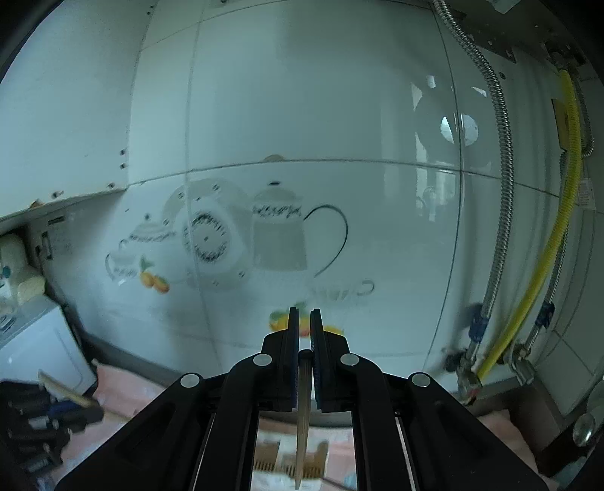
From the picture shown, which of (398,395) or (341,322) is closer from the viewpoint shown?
(398,395)

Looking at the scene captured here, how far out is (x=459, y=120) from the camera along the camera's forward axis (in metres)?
0.187

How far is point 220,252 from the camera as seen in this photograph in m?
0.281

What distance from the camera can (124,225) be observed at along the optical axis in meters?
0.294

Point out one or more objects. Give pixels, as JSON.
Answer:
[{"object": "chopstick", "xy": [303, 419]}, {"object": "white holder", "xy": [291, 463]}, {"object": "white appliance", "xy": [42, 340]}, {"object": "yellow gas hose", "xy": [544, 264]}]

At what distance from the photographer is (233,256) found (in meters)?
0.279

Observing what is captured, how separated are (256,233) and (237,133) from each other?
120 mm

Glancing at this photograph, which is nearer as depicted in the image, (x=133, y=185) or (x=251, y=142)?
(x=251, y=142)

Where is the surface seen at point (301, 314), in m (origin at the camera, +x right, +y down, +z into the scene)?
(0.001, 0.071, 0.285)

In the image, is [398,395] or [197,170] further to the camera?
[197,170]

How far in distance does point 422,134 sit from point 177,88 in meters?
0.317

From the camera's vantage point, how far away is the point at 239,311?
0.304 m

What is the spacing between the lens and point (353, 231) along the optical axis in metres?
0.248

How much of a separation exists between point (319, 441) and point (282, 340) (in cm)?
26.4

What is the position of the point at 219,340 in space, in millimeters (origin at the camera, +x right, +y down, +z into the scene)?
(-127, 128, 328)

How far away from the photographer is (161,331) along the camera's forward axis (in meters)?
0.350

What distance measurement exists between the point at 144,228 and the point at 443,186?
1.316 ft

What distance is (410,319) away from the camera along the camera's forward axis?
0.270 meters
